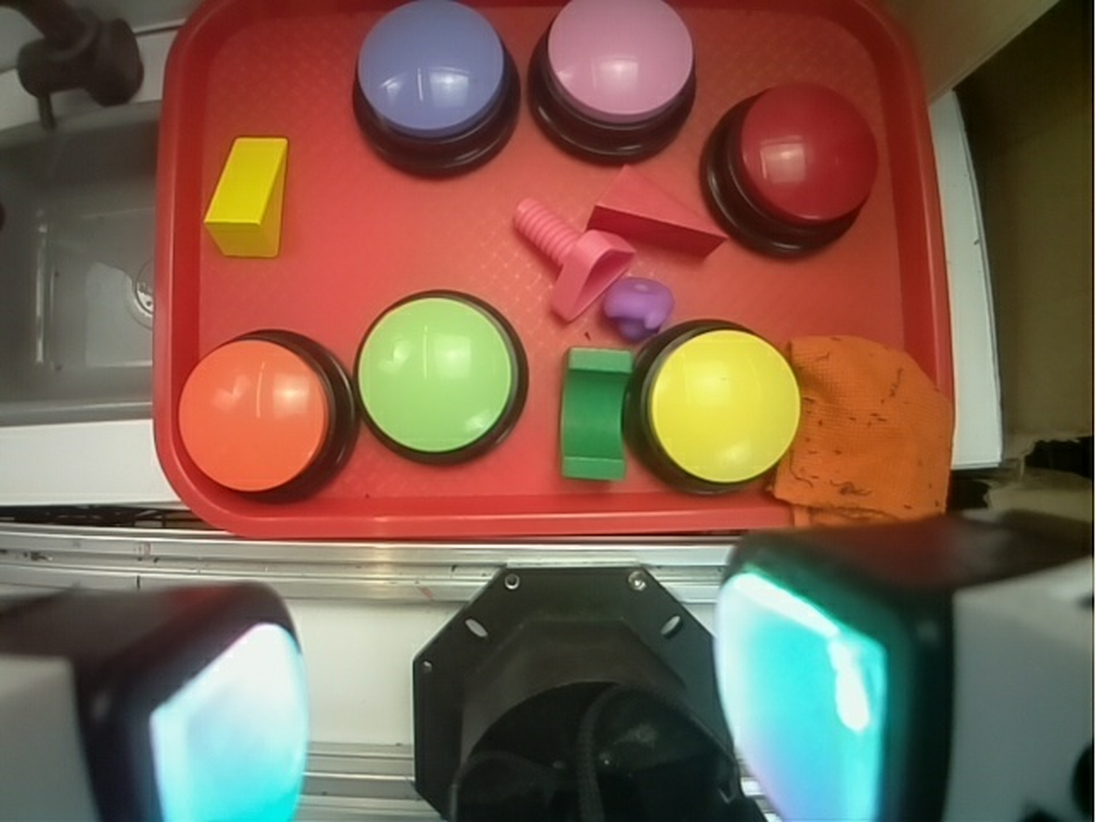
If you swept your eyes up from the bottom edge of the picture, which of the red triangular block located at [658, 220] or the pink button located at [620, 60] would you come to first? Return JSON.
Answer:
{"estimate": "the red triangular block"}
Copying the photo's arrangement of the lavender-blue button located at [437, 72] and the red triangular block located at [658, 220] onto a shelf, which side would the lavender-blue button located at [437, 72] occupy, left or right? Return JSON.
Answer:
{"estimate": "left"}
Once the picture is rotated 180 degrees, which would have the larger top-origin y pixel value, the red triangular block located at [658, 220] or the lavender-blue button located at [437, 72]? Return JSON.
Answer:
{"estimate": "the lavender-blue button"}
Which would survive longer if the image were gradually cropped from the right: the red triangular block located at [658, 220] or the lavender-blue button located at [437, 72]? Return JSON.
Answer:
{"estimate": "the lavender-blue button"}
